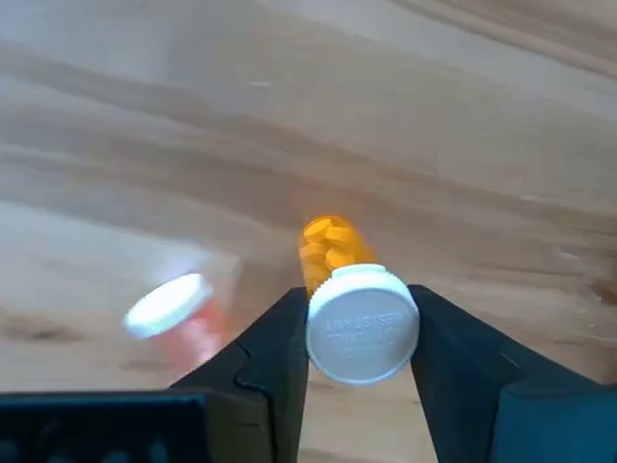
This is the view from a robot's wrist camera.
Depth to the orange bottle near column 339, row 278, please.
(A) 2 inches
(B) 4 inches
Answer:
(B) 4 inches
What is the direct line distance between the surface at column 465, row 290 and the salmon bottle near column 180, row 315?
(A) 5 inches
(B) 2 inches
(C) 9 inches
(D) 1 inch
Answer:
(A) 5 inches
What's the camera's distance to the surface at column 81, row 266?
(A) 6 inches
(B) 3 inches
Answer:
(A) 6 inches
